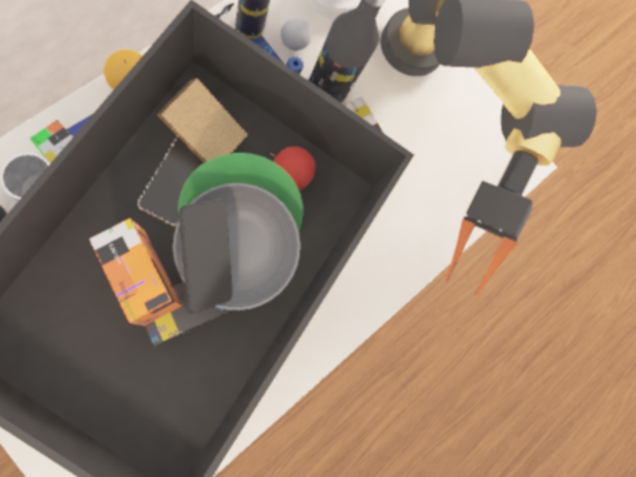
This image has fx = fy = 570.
Looking through the camera, the phone at column 206, row 254 is about 77 cm away.
The distance separating the phone at column 206, row 254 and the can at column 253, row 3 is roughly 42 cm.
Comparing how far the can at column 253, row 3 and the point at column 604, row 160 are from the camera, the nearer is the can at column 253, row 3.
The camera sees the box at column 202, row 122 at a depth of 89 cm.
